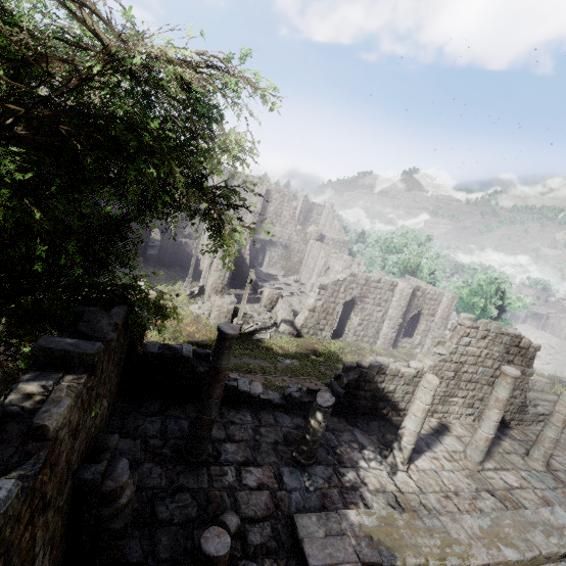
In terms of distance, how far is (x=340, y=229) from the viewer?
48.5 metres

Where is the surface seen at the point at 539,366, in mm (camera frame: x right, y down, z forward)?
(39587, 12702, 51881)

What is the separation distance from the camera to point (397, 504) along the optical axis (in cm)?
1005

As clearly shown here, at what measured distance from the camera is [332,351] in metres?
23.2

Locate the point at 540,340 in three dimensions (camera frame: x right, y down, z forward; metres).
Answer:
(46.56, 10.27, 60.54)

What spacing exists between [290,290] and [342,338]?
11049 mm

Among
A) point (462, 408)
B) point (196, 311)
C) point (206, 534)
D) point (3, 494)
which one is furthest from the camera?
point (196, 311)

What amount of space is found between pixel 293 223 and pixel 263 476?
121 ft

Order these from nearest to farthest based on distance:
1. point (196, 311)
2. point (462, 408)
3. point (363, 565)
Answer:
point (363, 565) < point (462, 408) < point (196, 311)

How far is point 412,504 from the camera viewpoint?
1023 cm

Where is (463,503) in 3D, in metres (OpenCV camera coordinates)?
(5.71, 6.96, 10.87)

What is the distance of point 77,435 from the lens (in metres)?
4.52

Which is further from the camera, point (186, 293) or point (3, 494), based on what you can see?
point (186, 293)

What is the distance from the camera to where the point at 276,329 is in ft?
80.3

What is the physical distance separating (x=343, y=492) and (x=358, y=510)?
1.82 feet

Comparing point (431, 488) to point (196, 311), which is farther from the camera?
point (196, 311)

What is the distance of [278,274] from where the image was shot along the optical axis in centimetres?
3905

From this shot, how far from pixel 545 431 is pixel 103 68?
18.0m

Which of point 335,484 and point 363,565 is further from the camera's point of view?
point 335,484

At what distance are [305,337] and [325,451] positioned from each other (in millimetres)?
14759

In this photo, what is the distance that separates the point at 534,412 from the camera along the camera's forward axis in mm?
17111

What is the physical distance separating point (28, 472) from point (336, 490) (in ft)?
29.2

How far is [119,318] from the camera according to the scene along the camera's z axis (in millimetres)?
5843
